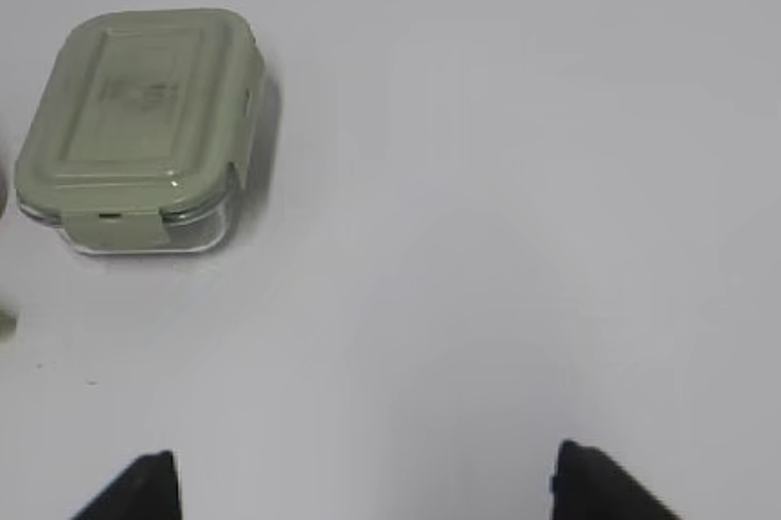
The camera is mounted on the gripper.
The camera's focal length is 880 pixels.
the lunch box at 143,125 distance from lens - 16.4 in
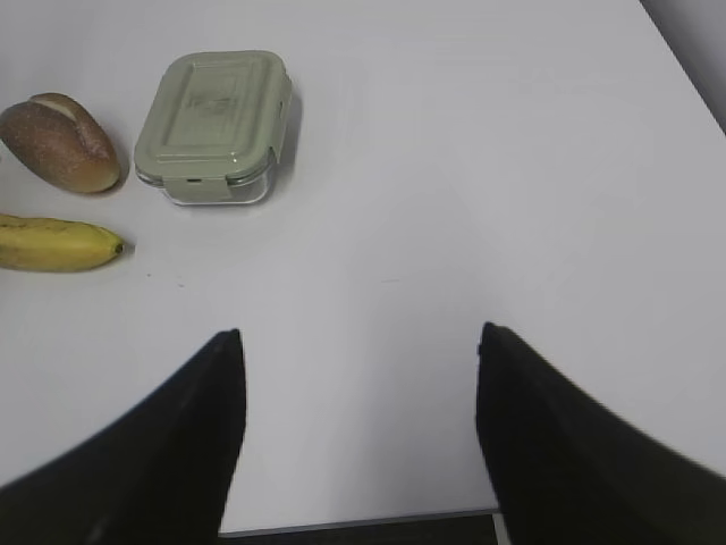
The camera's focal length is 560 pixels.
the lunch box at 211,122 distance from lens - 16.5 in
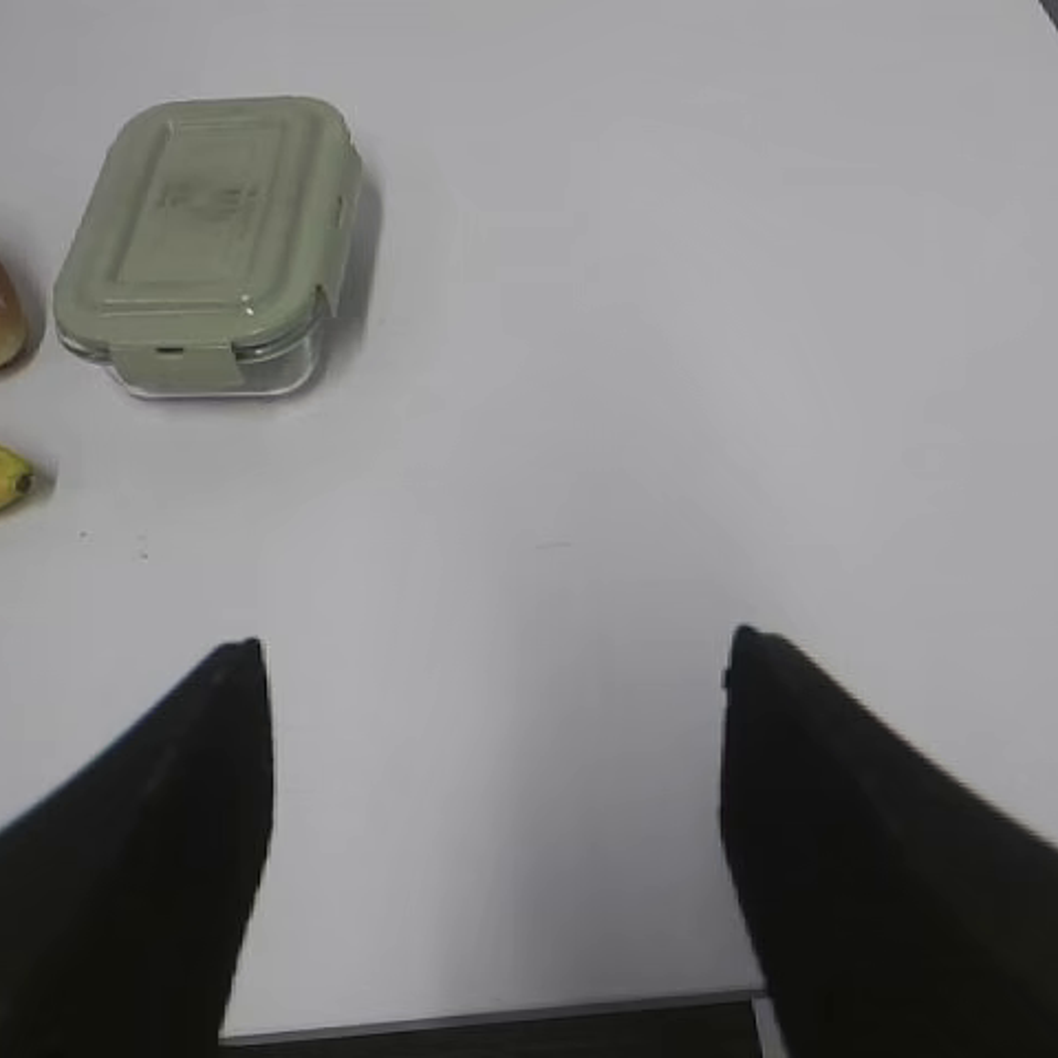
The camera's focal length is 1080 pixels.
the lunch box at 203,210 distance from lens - 16.8 in
